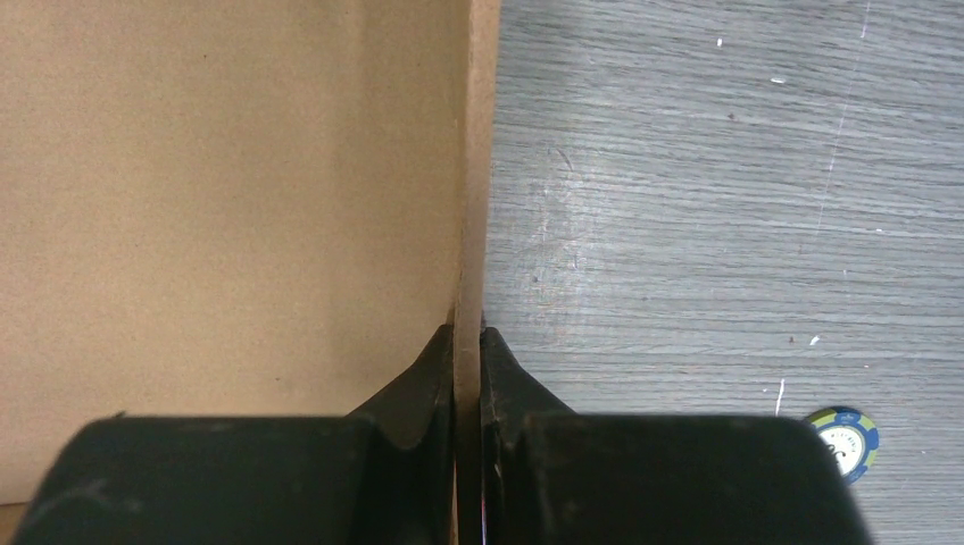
**Question:** From the camera's view, which way would the poker chip at (845, 428) have to be slid to move it away from the gripper, left or right?
[a] right [b] left
**Answer:** [a] right

**Question:** To put the plain brown corrugated cardboard box at (235, 150) dead centre, is aiming the camera a bit more to the right the correct fix?
[a] yes [b] no
**Answer:** [b] no

